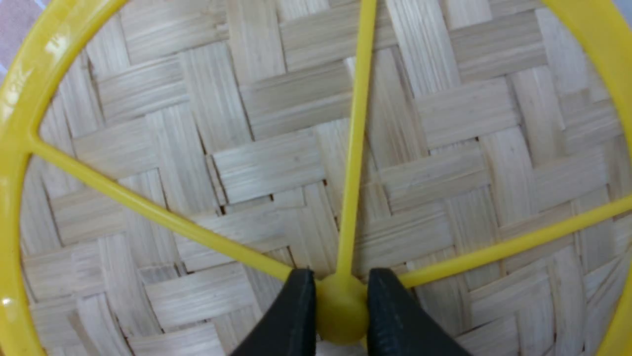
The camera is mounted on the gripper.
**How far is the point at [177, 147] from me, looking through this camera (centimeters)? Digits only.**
12.8

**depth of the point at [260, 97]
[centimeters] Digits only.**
12.6

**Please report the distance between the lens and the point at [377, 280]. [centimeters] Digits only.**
10.6

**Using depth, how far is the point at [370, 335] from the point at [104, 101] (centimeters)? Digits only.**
9.7

